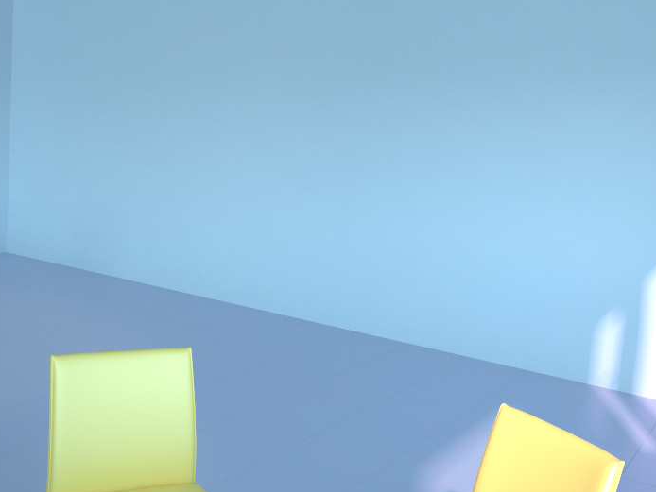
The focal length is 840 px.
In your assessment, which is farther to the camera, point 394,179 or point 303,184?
point 303,184

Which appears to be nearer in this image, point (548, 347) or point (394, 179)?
point (548, 347)

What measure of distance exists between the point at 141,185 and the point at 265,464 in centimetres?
372

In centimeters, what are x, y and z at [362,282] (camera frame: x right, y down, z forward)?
(22, 24, 541)

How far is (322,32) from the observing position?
5.56 m

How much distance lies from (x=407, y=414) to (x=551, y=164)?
5.75 ft

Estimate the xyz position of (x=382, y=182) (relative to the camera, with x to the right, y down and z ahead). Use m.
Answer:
(0.34, -0.40, 5.27)

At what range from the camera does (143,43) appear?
636 cm

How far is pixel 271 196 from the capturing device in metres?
5.77

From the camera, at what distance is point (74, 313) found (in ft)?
17.6

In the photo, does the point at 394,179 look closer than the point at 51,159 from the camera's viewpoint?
Yes

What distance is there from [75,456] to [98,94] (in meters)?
5.14

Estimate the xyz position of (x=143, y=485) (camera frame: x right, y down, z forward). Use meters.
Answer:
(-0.45, 0.59, 2.07)

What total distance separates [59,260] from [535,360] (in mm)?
4174

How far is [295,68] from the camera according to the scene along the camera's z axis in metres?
5.65

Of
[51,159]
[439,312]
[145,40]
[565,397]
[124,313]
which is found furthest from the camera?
[51,159]

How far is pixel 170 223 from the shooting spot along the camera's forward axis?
249 inches

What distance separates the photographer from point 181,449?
2091 mm

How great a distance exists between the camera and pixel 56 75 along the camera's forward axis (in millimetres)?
6935

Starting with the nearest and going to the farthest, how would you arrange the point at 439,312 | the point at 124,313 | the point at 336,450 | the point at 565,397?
the point at 336,450
the point at 565,397
the point at 439,312
the point at 124,313

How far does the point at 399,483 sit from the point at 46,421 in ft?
4.84

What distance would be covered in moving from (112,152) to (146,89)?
0.61m

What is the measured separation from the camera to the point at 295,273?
18.7 feet
